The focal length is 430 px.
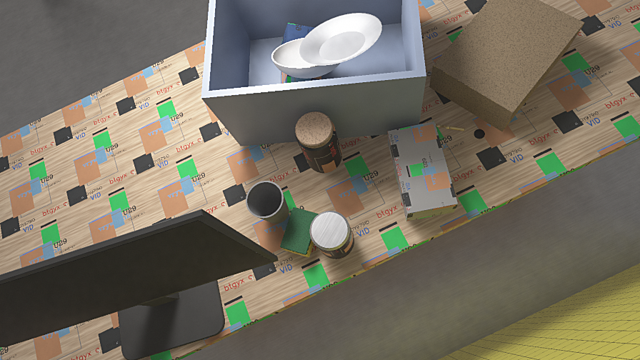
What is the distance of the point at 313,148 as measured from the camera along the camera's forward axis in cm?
80.3

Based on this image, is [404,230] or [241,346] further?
[241,346]

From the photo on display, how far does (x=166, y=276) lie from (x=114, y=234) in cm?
39.2

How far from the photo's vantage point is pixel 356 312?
4.620 ft

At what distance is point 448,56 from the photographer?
0.875 m

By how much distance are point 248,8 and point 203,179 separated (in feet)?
1.309

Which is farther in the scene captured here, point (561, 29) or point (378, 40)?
point (378, 40)

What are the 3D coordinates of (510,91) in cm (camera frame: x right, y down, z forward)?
(37.1, -17.2, 82.9)

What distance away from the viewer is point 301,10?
0.970 meters

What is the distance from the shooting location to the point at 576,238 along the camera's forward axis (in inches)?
54.27

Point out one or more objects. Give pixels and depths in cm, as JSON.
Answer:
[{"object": "jar", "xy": [318, 141], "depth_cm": 78.8}, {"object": "box", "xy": [421, 171], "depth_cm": 82.9}, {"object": "sponge", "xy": [298, 233], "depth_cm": 85.0}]

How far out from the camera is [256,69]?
1.037 meters

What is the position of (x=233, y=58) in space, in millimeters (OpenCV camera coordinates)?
(-188, -266, 931)

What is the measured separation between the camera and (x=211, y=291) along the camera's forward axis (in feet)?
2.852

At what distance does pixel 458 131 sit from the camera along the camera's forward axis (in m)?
0.910

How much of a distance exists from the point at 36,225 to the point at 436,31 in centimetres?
104.0

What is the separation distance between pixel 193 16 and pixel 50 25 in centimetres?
73.2
